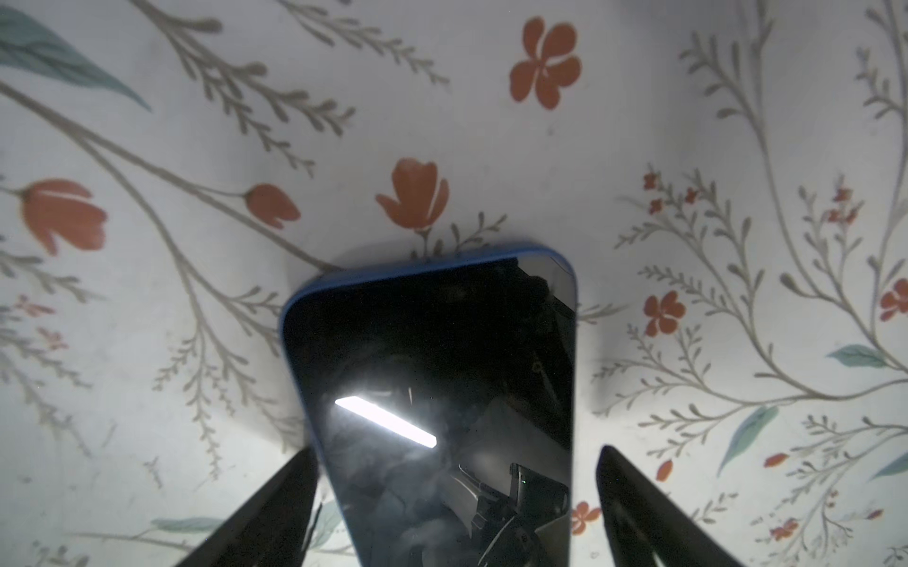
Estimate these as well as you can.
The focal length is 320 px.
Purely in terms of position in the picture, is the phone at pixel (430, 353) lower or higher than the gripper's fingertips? The phone at pixel (430, 353) is higher in the picture.
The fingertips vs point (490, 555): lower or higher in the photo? The fingertips are higher in the photo.
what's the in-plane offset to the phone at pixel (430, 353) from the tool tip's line Adjust 6 millimeters to the left and 34 millimeters up.
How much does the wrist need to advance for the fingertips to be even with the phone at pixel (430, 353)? 6 millimeters in the pointing direction.
